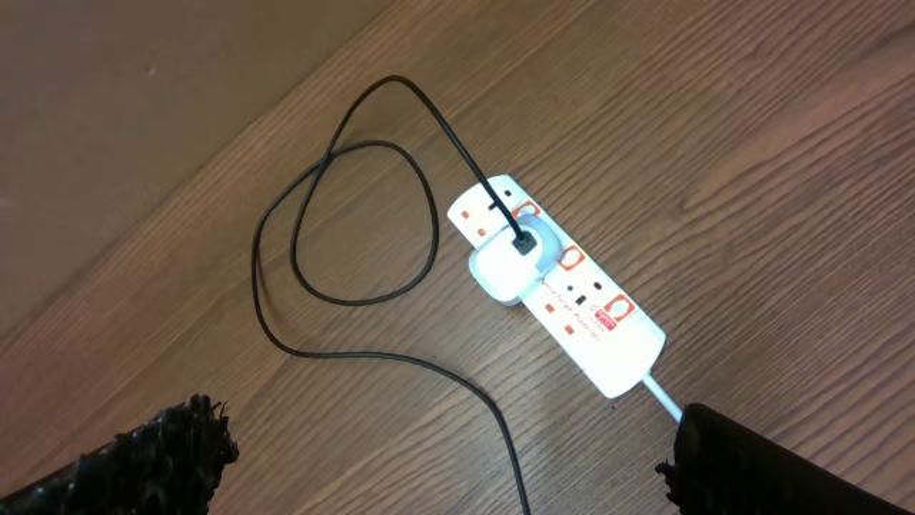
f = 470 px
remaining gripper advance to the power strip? Around 0.223 m forward.
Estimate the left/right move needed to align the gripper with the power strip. Something like 0.115 m to the right.
